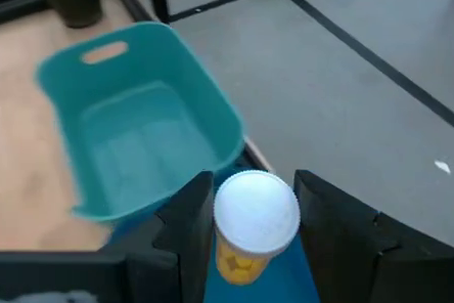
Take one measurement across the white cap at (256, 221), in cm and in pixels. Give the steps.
Physical size ≈ 2.5 cm
Opposite edges: (256, 170), (256, 255)
Size in the image = 255 - 170 = 85 px
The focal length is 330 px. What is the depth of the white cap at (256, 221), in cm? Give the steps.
Depth = focal length * physical size / size in the image = 330 * 2.5 / 85 = 9.7 cm
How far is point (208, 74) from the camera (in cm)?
30.0
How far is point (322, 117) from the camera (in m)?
1.425
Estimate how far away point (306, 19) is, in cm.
186.4
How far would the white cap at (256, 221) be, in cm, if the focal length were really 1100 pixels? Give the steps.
Depth = focal length * physical size / size in the image = 1100 * 2.5 / 85 = 32.4 cm
